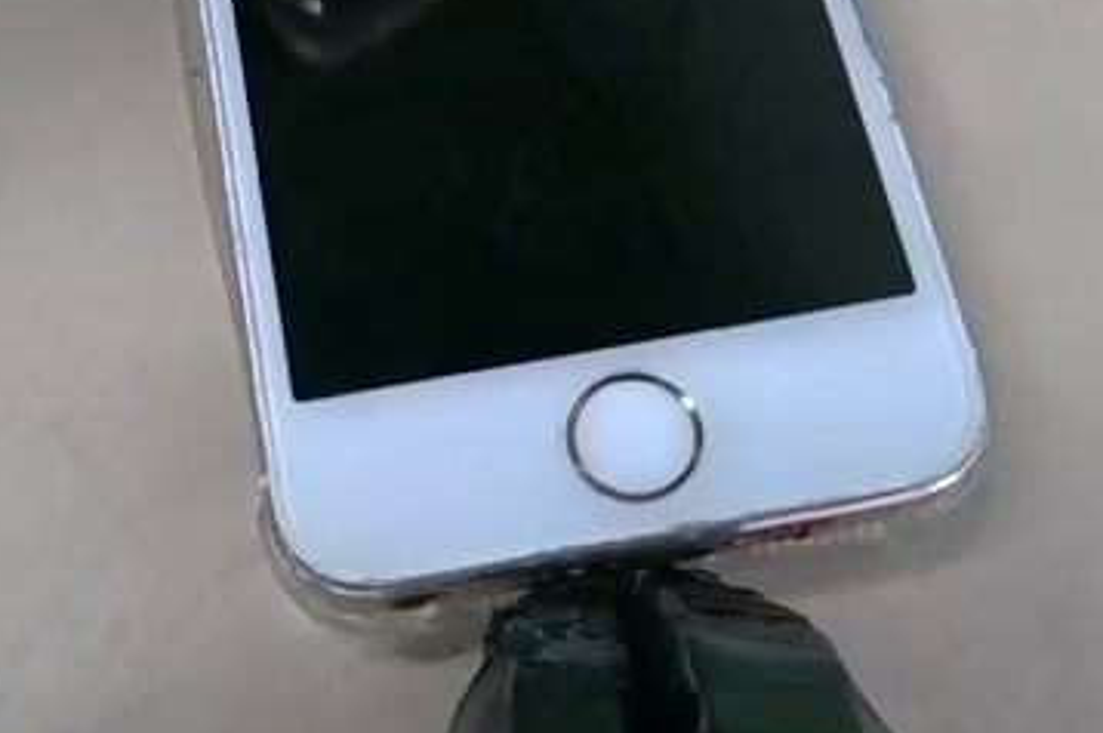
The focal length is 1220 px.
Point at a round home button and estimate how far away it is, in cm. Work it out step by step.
Position in the image: (636, 426)
Edges: (568, 437), (700, 437)
Size in the image = 700 - 568 = 132 px
True size ≈ 1.1 cm
Distance = focal length * true size / size in the image = 1220 * 1.1 / 132 = 10.2 cm
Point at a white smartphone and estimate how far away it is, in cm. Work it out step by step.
Position in the image: (583, 260)
Edges: (214, 207), (879, 76)
Size in the image = sqrt((879 - 214)^2 + (207 - 76)^2) = 678 px
True size ≈ 6.1 cm
Distance = focal length * true size / size in the image = 1220 * 6.1 / 678 = 11.0 cm
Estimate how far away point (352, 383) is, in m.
0.10
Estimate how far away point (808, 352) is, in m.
0.10
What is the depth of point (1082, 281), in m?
0.11
